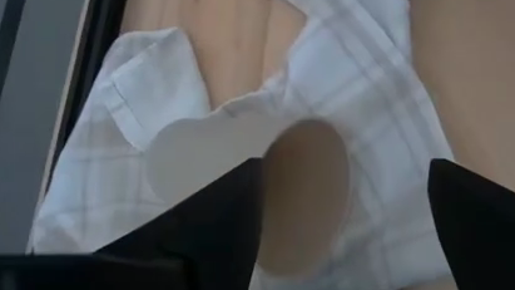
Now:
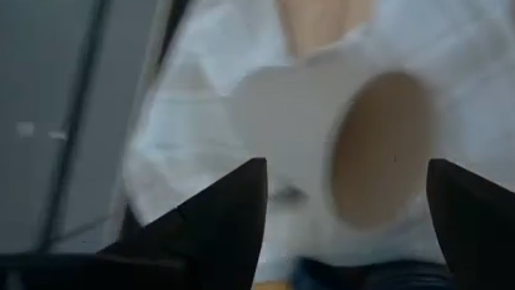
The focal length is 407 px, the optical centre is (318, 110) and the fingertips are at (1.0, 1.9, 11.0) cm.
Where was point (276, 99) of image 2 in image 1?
[193, 153]
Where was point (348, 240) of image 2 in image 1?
[274, 288]
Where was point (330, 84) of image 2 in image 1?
[250, 132]
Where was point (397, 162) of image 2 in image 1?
[317, 207]
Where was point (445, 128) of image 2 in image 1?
[359, 171]
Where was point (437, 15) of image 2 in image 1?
[346, 63]
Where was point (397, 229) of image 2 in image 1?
[322, 272]
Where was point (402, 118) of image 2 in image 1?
[319, 164]
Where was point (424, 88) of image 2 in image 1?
[339, 133]
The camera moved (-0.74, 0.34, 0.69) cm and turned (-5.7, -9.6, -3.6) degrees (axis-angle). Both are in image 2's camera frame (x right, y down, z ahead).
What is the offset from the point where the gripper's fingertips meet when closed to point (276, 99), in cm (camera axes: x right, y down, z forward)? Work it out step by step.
Same point in image 1: (193, 153)
Lens distortion: small
Corrected for the turn = (193, 153) rotated by (5.7, 9.6, 3.6) degrees = (264, 106)
Shift in x = 264 − 276 = -12 px
Pixels from centre = 264 − 318 = -54 px
Depth = (focal length × move right − pixels from centre × move ahead) ÷ shift = (407 × (-0.74) − (-54) × 0.69) ÷ (-12) = (-301.18 − (-37.26)) ÷ (-12) = -263.92 ÷ (-12) = 22.0 cm
Right of the camera = (x − centre x) × depth ÷ focal length = (276 − 318) × 22.0 ÷ 407 = -2.3 cm
Down from the camera = (y − centre y) × depth ÷ focal length = (99 − 110) × 22.0 ÷ 407 = -0.6 cm
Offset = (right, down, depth) − fingertips = (-2.3, -0.6, 22.0) − (1.0, 1.9, 11.0) = (-3.3, -2.5, 11.0) cm
Would the fingertips close on that exact spot? no
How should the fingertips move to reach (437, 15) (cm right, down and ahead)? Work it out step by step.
Same point in image 1: (346, 63)
Lens distortion: small
Corrected for the turn = (346, 63) rotated by (5.7, 9.6, 3.6) degrees = (421, 24)
Shift in x = 421 − 437 = -16 px
Pixels from centre = 421 − 318 = 103 px
Depth = (focal length × move right − pixels from centre × move ahead) ÷ shift = (407 × (-0.74) − 103 × 0.69) ÷ (-16) = (-301.18 − 71.07) ÷ (-16) = -372.25 ÷ (-16) = 23.3 cm
Right of the camera = (x − centre x) × depth ÷ focal length = (437 − 318) × 23.3 ÷ 407 = 6.8 cm
Down from the camera = (y − centre y) × depth ÷ focal length = (15 − 110) × 23.3 ÷ 407 = -5.4 cm
Offset = (right, down, depth) − fingertips = (6.8, -5.4, 23.3) − (1.0, 1.9, 11.0) = (5.8, -7.3, 12.3) cm
Would the fingertips close on that exact spot? no
